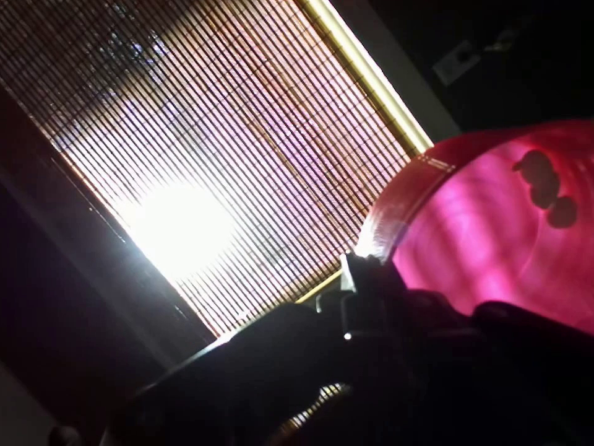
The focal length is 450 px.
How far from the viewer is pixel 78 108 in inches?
52.94

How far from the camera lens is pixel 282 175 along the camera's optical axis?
4.434ft

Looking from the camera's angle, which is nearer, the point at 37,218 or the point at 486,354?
the point at 486,354

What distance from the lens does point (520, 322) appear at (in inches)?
4.60

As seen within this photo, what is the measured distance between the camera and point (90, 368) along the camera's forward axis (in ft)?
4.973

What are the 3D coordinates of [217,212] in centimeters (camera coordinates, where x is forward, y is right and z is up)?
(138.6, -24.4, 3.1)

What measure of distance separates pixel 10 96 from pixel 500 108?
54.93 inches

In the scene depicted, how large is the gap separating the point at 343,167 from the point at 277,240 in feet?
0.980

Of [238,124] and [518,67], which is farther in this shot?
[238,124]

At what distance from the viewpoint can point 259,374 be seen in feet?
0.334

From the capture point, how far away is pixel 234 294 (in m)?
1.436

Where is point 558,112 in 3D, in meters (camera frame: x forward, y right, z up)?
(1.139, 0.645, 0.273)

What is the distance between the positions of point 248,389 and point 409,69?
1228 mm

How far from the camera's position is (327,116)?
51.38 inches

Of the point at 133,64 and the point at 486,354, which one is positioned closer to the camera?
the point at 486,354

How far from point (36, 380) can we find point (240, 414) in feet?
5.785

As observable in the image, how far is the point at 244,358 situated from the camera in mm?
101
